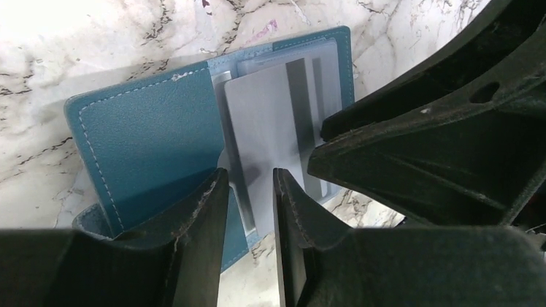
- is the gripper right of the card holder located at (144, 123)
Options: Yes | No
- Yes
